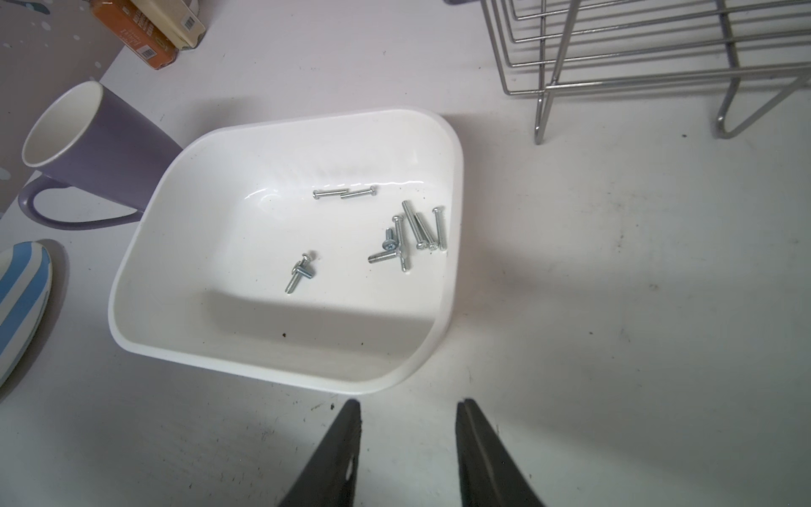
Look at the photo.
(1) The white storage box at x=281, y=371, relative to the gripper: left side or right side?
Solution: left
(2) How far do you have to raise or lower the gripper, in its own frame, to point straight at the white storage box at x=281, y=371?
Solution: down 27 millimetres
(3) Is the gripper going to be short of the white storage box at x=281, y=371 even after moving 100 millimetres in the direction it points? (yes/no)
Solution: no
